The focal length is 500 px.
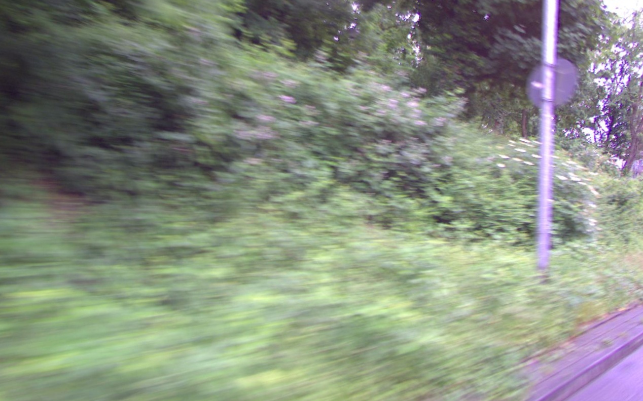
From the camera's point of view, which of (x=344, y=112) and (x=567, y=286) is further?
(x=344, y=112)

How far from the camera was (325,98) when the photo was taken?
397 inches

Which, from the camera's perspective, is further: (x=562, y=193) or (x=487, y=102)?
(x=487, y=102)

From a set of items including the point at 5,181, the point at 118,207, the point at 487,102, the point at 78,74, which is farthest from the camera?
the point at 487,102

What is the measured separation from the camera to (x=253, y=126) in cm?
751

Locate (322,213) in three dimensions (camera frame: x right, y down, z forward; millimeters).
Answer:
(3, 169, 6555)

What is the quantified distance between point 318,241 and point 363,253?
1.71 ft

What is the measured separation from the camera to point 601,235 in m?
10.7

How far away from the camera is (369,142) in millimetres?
8743

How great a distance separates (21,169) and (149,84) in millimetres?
2169

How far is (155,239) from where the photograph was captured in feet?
15.4

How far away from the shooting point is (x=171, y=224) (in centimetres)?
559

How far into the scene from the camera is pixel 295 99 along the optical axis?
898cm

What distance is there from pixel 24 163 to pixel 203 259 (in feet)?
9.12

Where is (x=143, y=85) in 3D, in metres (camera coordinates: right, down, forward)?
(-2.51, -1.56, 6.94)

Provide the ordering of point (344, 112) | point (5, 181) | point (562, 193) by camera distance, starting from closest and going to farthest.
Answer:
point (5, 181)
point (344, 112)
point (562, 193)

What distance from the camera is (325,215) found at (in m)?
7.06

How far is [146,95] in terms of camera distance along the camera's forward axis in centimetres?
701

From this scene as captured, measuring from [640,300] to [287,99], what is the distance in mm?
6209

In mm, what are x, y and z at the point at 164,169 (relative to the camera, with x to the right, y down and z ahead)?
(-2062, -386, 6491)

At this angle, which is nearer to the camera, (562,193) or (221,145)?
(221,145)

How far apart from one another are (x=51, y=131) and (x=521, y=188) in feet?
27.3

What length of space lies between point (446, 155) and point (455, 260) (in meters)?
3.50
